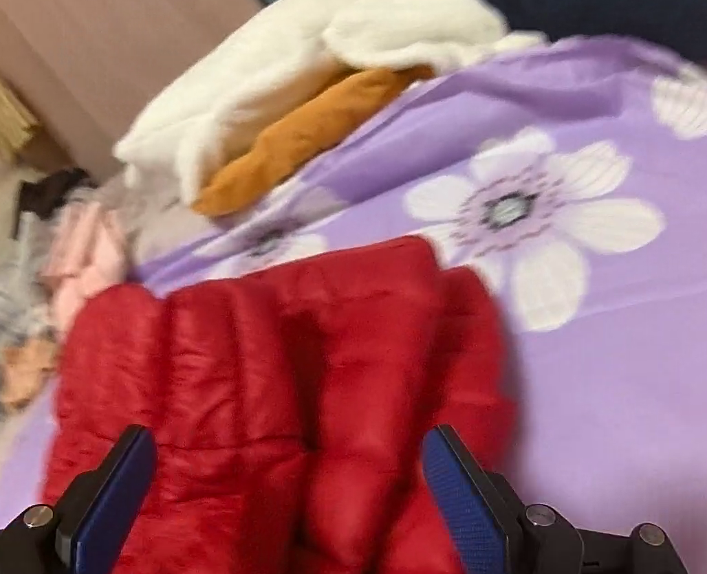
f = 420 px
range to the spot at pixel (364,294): 18.6 cm
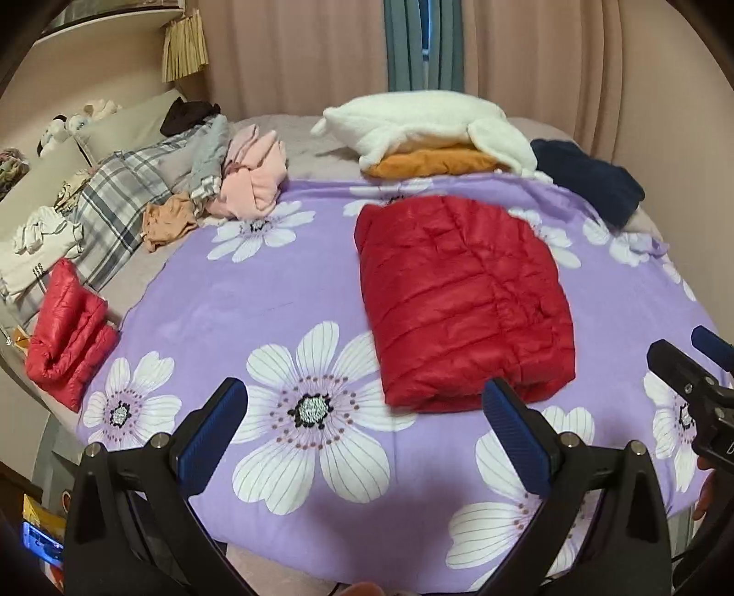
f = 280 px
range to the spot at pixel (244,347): 38.0 cm
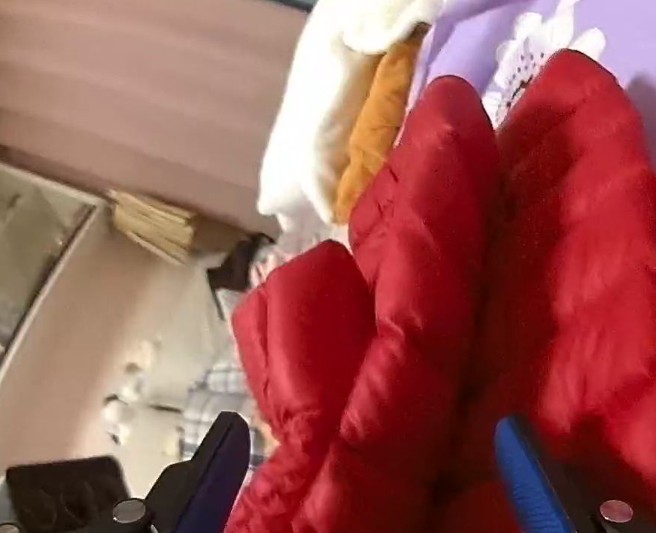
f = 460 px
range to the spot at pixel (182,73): 140.5 cm
